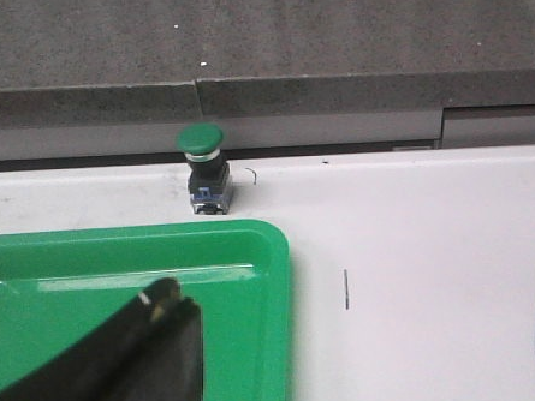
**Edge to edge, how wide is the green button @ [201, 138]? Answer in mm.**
37 mm, roughly.

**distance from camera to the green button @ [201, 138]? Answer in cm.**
About 49.2 cm.

